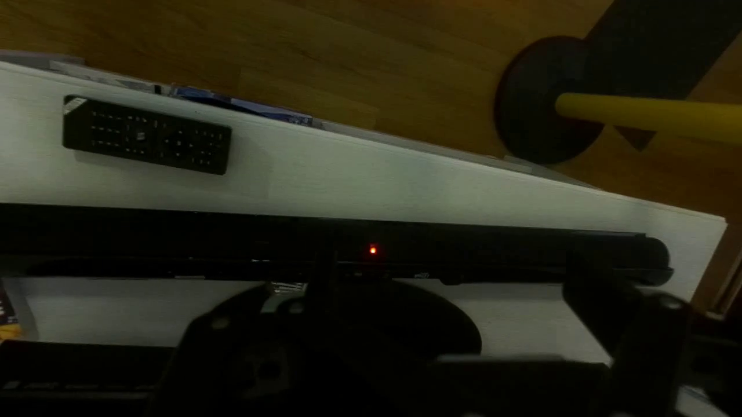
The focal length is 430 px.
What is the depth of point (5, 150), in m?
0.453
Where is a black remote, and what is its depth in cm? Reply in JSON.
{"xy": [112, 129], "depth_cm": 44.9}
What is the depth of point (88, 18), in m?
0.966
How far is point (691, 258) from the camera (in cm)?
65.2
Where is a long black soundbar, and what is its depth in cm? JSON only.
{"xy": [62, 241], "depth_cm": 42.4}
